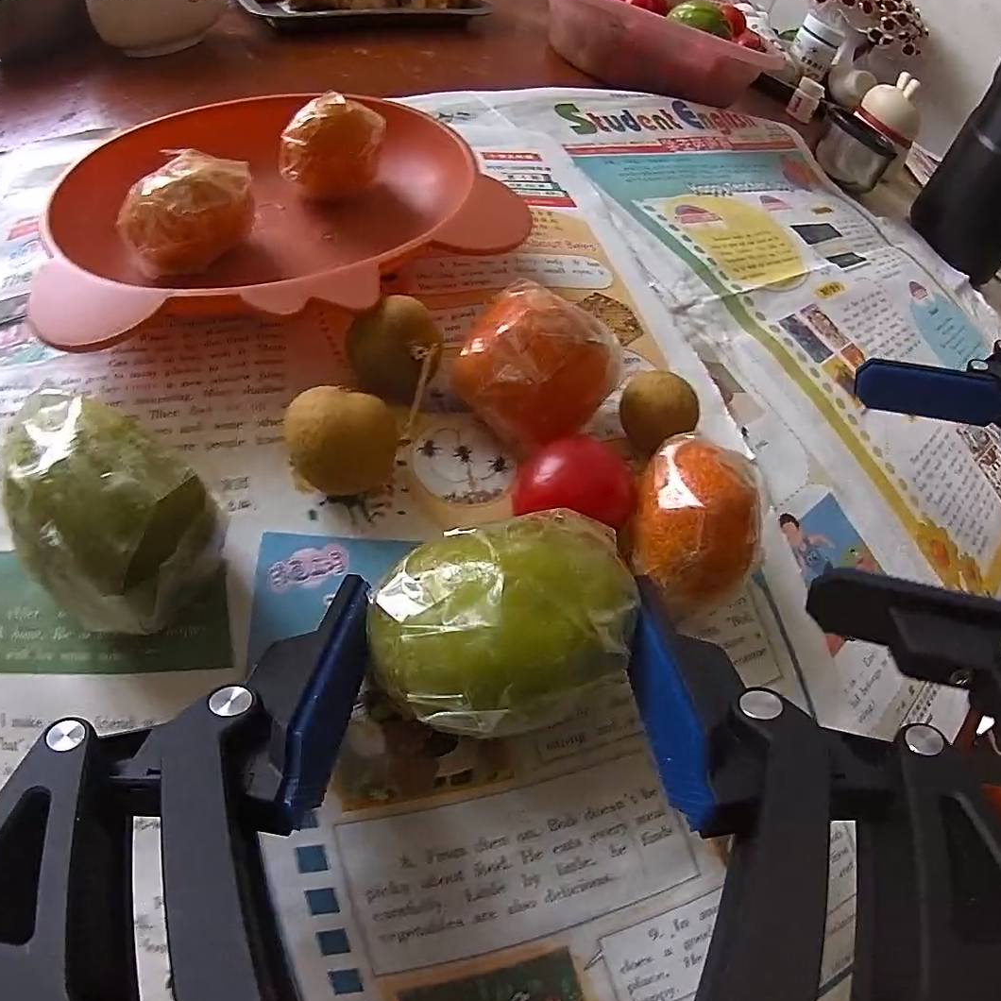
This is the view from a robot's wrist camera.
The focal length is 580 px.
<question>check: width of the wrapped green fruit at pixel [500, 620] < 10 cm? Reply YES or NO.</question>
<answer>YES</answer>
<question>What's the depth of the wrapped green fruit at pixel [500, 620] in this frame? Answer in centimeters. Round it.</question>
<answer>Around 9 cm.</answer>
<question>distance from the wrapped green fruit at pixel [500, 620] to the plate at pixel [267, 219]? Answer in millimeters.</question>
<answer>It's about 172 mm.</answer>
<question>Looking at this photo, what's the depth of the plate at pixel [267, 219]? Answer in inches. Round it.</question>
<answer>Its depth is about 8 in.</answer>
